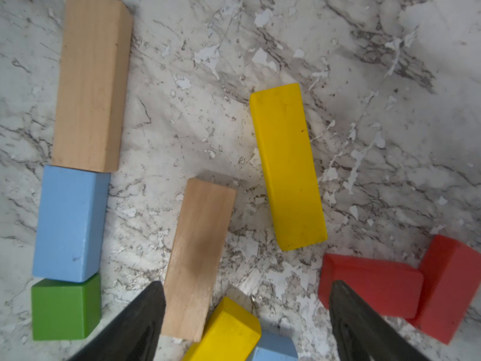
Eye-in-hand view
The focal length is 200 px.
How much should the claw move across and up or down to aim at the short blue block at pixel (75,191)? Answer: The end effector points straight at the short blue block at pixel (75,191) after shifting 9.5 cm to the left and 3.1 cm up.
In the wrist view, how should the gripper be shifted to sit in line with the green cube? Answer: To center the green cube on the tool axis, the gripper moves 10.2 cm to the left and 2.9 cm down.
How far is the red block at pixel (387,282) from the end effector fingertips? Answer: Distance from the claw tips to the red block at pixel (387,282) is estimated at 9.8 cm.
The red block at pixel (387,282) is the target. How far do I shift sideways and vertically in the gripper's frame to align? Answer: To center the red block at pixel (387,282) on the tool axis, the gripper moves 9.2 cm to the right and 2.4 cm down.
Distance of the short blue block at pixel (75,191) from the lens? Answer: The estimated depth of the short blue block at pixel (75,191) from the camera is 11.4 cm.
